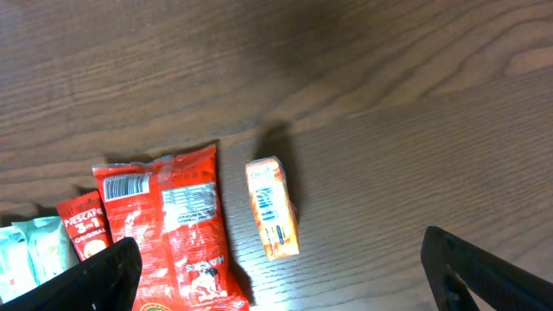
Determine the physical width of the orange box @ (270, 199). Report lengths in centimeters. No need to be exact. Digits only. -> 3
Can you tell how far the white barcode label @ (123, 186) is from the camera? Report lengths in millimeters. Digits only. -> 235
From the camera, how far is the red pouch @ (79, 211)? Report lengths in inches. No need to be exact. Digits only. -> 9
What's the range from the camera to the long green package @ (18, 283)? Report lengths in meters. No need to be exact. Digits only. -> 0.24
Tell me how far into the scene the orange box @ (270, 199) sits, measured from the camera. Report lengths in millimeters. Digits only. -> 207
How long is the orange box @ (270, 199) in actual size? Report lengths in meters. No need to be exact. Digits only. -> 0.08
